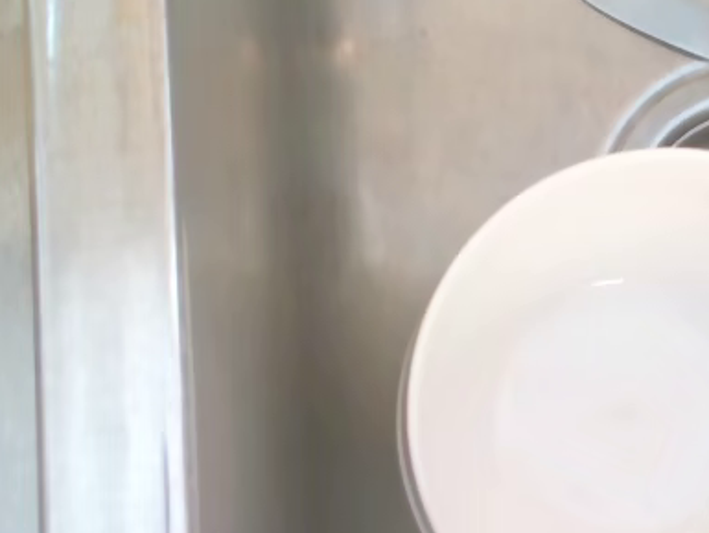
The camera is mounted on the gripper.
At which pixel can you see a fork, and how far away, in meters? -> I can't find the fork in this picture.
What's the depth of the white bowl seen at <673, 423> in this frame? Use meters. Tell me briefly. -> Around 0.329m.
